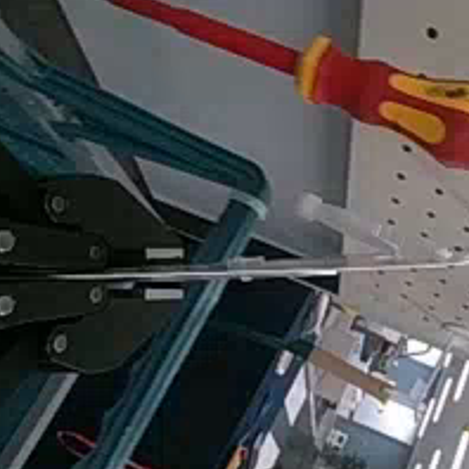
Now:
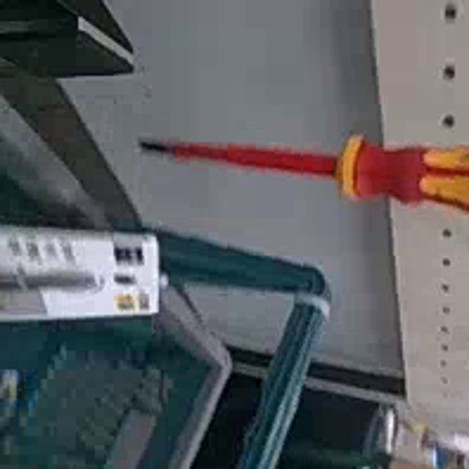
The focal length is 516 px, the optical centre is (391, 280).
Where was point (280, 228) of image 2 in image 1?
[237, 99]
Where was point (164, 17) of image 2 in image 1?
out of view
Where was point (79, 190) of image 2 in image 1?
out of view
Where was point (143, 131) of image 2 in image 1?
out of view
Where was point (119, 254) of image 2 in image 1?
moved
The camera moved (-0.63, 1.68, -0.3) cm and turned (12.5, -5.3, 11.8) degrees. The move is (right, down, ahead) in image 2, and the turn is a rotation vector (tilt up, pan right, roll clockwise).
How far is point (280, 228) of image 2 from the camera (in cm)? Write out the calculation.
Same point in image 1: (237, 99)
Lens distortion: small
With the camera's turn undone = (237, 99) rotated by (-12.5, 5.3, -11.8) degrees = (273, 248)
Parallax in y = 248 - 228 = 20 px
Pixels from centre = 248 - 280 = -32 px
Depth = (focal length × move down - pixels from centre × move ahead) / parallax = (516 × 1.68 - (-32) × (-0.3)) / 20 = (866.88 - 9.6) / 20 = 857.28 / 20 = 42.9 cm
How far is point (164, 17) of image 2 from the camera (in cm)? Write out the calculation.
Same point in image 1: out of view, so can't triangulate
Estimated depth ≈ 31.0 cm
